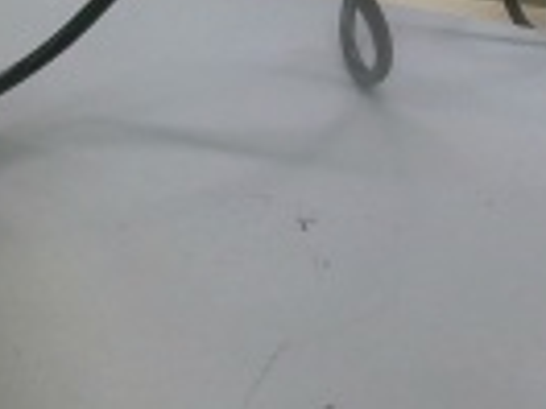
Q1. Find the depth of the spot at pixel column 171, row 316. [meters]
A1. roughly 0.251 m

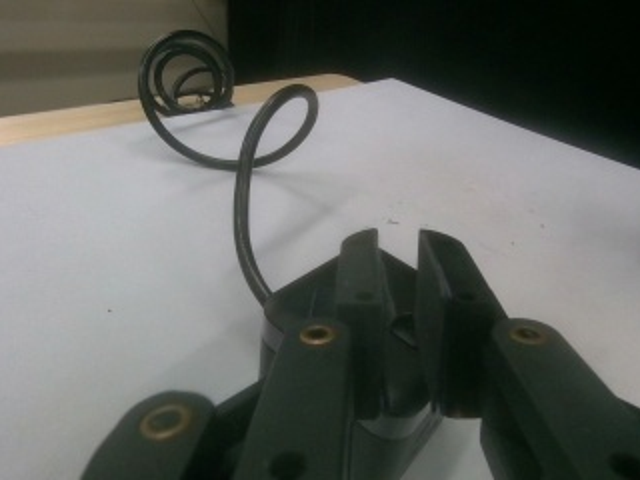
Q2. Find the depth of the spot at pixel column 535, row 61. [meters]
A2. roughly 0.701 m

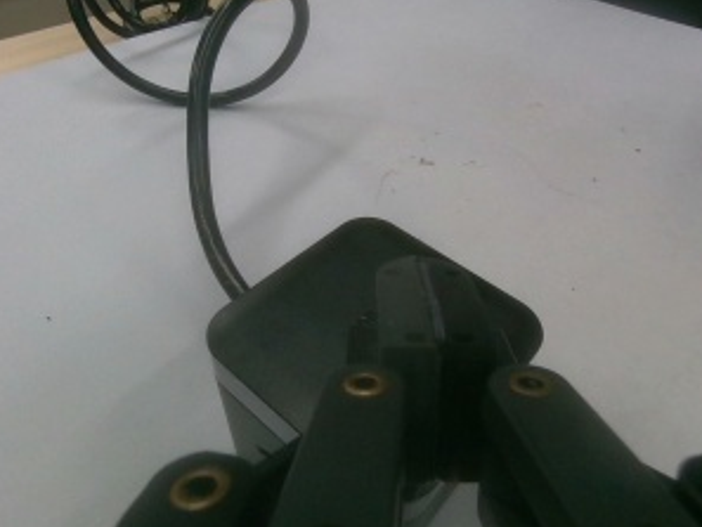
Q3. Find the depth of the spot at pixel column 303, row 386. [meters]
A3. roughly 0.104 m

